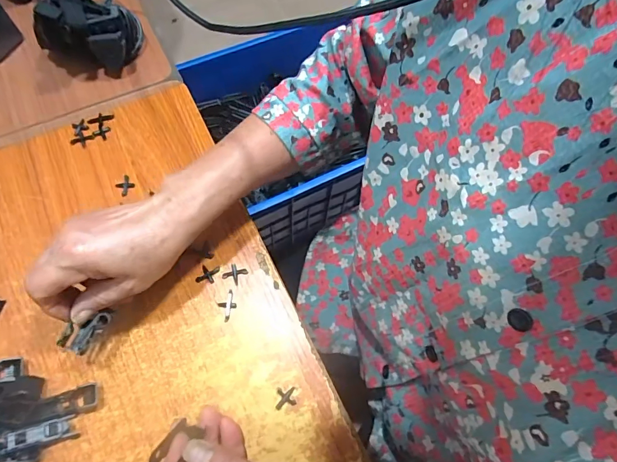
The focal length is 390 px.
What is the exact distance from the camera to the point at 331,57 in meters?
0.351

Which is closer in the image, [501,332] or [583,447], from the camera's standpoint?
[583,447]

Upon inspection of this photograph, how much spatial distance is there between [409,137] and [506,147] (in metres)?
0.070

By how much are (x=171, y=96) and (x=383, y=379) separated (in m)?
0.391

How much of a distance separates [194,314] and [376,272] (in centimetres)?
17.6

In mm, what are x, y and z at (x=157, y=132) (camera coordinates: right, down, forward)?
(-171, -113, 447)

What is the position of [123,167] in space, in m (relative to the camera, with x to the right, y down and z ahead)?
(-0.202, -0.070, 0.429)

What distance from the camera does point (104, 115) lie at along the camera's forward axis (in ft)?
1.488

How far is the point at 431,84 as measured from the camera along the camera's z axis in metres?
0.241

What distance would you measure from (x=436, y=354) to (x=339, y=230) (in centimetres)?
23.7

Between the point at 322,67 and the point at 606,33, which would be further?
the point at 322,67

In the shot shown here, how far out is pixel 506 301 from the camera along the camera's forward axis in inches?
8.49

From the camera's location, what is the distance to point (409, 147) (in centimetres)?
26.6

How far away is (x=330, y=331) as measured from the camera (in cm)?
45.9

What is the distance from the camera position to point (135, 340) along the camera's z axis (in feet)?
1.174

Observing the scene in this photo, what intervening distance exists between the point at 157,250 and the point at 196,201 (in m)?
0.049

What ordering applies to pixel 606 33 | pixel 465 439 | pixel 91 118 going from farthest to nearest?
pixel 91 118 → pixel 465 439 → pixel 606 33

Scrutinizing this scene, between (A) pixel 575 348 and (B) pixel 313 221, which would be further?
(B) pixel 313 221

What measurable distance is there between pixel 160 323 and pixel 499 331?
0.284 meters

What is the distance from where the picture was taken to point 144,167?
1.415 feet

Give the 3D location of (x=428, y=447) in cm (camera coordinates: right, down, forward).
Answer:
(10.2, 18.4, 33.4)

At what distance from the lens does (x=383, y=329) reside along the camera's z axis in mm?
337

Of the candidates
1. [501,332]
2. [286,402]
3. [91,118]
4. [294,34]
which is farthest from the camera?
[294,34]
